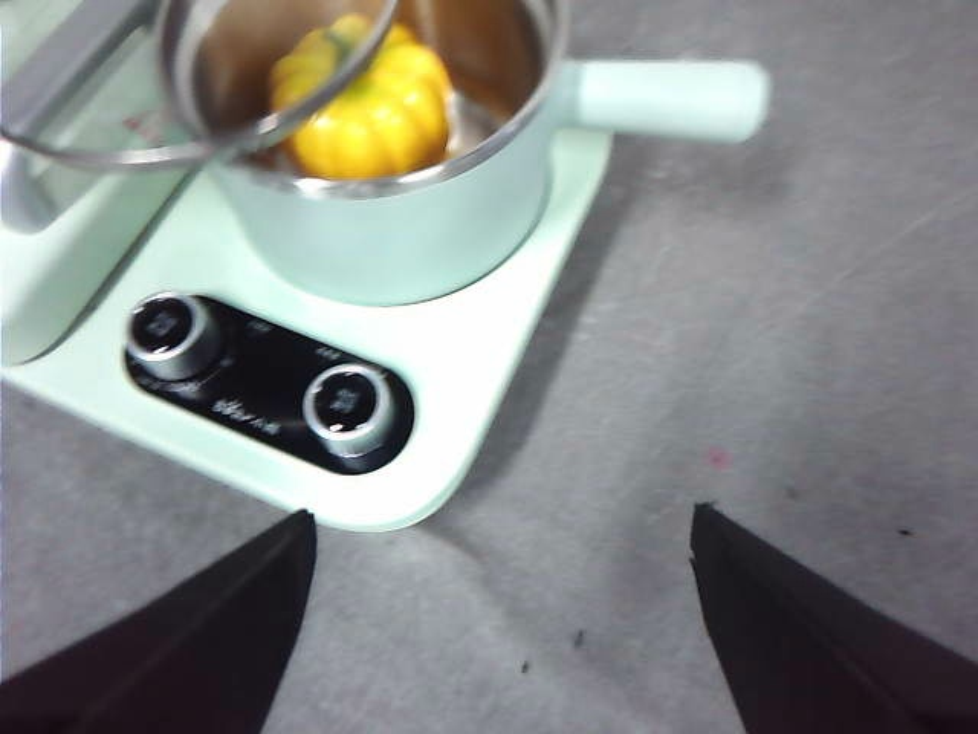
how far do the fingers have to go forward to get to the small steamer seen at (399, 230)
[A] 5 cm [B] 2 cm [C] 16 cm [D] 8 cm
[C] 16 cm
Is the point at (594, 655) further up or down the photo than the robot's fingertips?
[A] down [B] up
[A] down
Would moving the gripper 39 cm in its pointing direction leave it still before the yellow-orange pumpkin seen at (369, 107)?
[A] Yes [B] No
[B] No
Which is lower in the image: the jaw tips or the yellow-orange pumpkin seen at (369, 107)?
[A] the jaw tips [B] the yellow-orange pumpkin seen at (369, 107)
[A] the jaw tips
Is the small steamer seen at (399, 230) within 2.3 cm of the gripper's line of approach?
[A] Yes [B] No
[B] No
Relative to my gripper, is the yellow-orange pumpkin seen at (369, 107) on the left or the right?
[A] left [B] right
[A] left
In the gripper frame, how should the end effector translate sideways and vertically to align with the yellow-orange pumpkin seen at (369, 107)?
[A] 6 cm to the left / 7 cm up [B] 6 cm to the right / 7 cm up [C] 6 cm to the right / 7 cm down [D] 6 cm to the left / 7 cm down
[A] 6 cm to the left / 7 cm up
